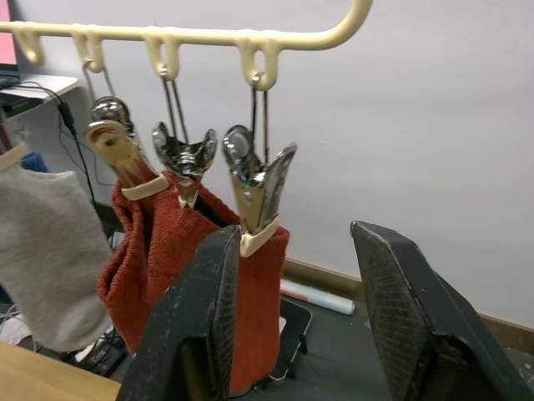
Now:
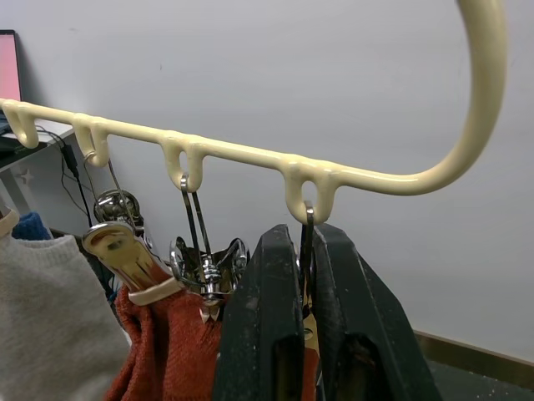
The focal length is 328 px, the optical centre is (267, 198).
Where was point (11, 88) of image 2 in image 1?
[4, 42]
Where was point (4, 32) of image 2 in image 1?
out of view
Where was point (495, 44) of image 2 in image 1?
out of view
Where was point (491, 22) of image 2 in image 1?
out of view
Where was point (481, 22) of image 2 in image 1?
out of view
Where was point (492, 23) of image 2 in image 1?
out of view
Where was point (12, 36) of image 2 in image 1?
out of view
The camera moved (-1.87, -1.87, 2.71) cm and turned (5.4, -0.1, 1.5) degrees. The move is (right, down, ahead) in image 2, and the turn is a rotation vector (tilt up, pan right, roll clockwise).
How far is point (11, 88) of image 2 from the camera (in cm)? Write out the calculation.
Same point in image 1: (4, 42)
Lens distortion: too large to triangulate
Depth by eye ≈ 88.3 cm
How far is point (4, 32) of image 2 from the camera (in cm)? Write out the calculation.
Same point in image 1: out of view, so can't triangulate
Depth by eye ≈ 88.3 cm
